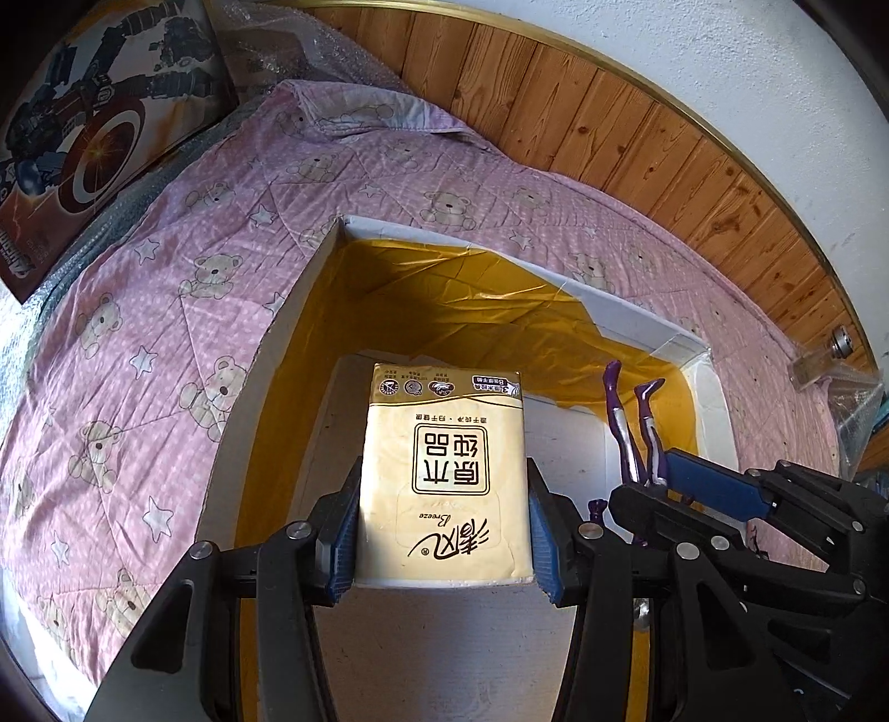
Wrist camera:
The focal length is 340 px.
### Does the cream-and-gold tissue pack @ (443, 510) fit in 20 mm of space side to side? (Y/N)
N

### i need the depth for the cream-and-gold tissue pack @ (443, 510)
approximately 3.6 in

